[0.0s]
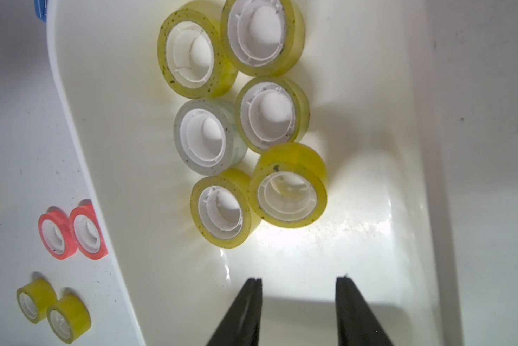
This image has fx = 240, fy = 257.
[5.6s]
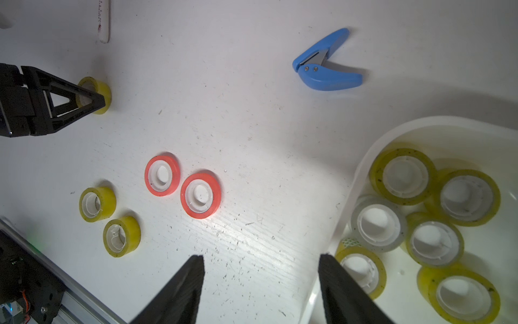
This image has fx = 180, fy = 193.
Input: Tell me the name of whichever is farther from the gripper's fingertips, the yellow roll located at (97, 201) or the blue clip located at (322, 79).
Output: the yellow roll
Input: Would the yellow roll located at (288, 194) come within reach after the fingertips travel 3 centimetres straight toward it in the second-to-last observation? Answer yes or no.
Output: no
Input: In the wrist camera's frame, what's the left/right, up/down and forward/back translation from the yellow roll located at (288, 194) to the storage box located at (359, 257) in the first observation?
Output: right by 4.6 centimetres; down by 3.9 centimetres; forward by 0.5 centimetres
